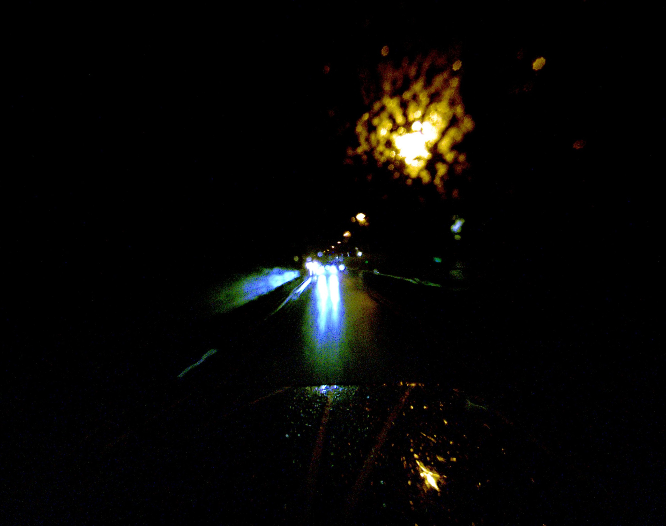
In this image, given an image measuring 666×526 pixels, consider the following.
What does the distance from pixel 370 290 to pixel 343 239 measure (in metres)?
24.6

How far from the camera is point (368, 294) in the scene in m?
11.5

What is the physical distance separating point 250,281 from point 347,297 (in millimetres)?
4349

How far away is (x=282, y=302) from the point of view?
9375mm

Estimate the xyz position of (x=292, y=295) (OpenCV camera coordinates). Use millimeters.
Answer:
(-1914, 1543, 11182)

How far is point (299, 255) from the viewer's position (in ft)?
86.9

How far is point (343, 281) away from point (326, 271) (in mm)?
9450

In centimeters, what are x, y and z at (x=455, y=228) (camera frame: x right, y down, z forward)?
(665, -187, 1272)

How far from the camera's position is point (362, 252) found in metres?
44.3

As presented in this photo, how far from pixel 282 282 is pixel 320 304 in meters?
6.24

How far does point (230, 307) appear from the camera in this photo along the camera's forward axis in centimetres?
707

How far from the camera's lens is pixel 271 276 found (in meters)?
12.5

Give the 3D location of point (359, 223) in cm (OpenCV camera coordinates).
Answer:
(245, -357, 2160)

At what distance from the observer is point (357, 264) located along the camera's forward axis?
49.9 metres

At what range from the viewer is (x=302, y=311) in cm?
806

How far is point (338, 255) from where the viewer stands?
77107 millimetres

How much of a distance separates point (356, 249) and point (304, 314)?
41817 millimetres

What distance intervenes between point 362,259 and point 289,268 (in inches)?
1083
